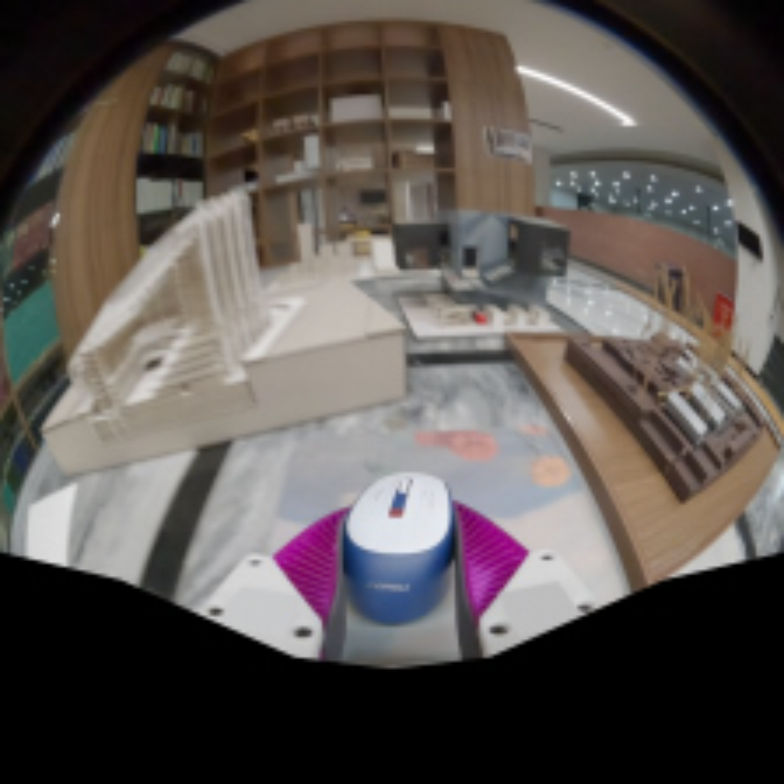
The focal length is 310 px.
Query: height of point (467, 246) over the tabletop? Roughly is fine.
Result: ~15 cm
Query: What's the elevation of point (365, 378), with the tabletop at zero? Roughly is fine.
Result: ~4 cm
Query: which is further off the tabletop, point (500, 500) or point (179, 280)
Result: Point (179, 280)
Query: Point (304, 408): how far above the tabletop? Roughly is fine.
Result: ~2 cm
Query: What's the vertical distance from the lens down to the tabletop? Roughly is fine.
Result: ~20 cm
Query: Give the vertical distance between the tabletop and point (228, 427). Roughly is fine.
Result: ~2 cm
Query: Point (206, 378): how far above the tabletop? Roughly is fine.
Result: ~8 cm
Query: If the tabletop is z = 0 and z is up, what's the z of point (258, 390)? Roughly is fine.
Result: ~5 cm
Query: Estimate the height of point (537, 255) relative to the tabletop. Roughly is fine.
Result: ~15 cm
